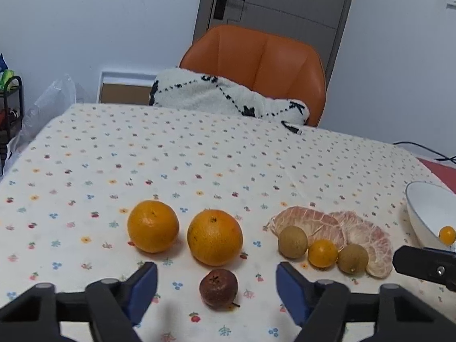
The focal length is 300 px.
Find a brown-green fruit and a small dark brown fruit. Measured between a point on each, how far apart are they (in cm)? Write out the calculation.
Brown-green fruit: pixel (292, 239), depth ≈ 23.4 cm
Small dark brown fruit: pixel (218, 288), depth ≈ 18.1 cm
Gap across the image ≈ 6.3 cm
Depth gap = 23.4 - 18.1 = 5.3 cm
Straight-line distance = sqrt(gap across the image^2 + depth gap^2) = sqrt(6.3^2 + 5.3^2) = 8.2 cm
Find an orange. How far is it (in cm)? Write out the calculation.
Position in the image: (153, 225)
Opposite edges: (127, 226), (179, 226)
Apparent span = 179 - 127 = 52 px
True span ≈ 3.8 cm
Distance from the camera = focal length * true span / apparent span = 300 * 3.8 / 52 = 21.9 cm
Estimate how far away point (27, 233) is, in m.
0.202
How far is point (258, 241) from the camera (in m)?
0.253
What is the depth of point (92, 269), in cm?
19.3
